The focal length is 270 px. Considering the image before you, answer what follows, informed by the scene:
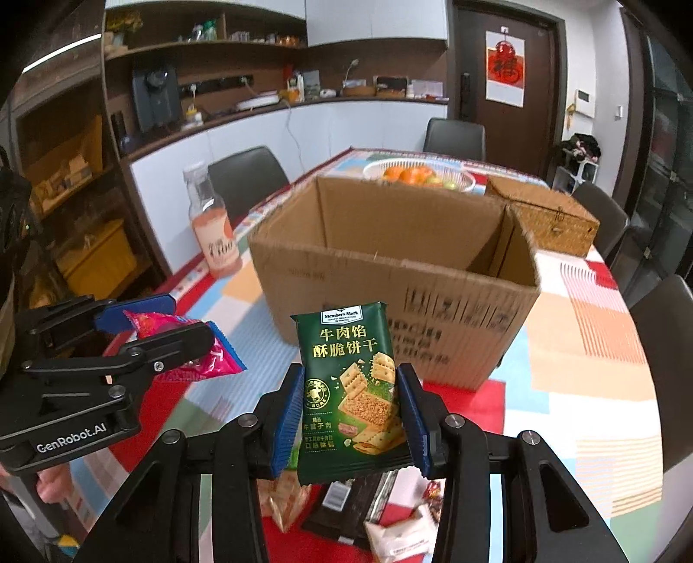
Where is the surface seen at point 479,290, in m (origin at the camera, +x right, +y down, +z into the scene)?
(0.083, -0.005, 0.158)

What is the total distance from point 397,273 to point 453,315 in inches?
2.05

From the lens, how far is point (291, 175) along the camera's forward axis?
1504mm

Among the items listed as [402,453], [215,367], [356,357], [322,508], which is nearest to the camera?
[402,453]

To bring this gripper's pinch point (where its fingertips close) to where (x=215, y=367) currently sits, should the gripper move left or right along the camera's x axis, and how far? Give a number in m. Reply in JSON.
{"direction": "left", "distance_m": 0.080}

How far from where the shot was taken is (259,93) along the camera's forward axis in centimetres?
145.2

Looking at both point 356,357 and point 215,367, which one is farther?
point 215,367

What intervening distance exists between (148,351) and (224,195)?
0.838 metres

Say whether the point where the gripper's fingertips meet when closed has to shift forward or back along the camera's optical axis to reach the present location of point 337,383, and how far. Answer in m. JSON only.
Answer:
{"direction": "back", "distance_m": 0.018}

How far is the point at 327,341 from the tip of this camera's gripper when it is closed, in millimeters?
22

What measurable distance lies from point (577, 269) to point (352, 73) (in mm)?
2179

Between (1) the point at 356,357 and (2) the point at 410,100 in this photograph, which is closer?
(1) the point at 356,357

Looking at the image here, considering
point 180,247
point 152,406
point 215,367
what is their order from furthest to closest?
point 180,247 > point 152,406 > point 215,367

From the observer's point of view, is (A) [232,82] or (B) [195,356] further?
(A) [232,82]

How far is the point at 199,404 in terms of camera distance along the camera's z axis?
250mm

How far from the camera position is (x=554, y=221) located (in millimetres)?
392

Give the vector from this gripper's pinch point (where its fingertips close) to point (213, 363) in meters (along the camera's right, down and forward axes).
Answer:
(-0.080, 0.001, 0.008)

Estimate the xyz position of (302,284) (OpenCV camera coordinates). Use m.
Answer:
(-0.040, -0.011, 0.218)

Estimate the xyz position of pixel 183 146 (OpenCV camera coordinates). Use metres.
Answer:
(-0.656, -0.596, 0.769)

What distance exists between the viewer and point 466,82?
148.1 cm

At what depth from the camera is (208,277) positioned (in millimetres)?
419

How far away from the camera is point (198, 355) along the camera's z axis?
0.117 meters

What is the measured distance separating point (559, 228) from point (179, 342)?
1.955 ft

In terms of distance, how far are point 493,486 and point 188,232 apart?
1194 mm

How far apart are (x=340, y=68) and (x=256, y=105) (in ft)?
3.558

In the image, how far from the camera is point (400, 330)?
0.703ft

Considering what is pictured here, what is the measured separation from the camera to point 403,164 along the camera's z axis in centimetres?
64.4
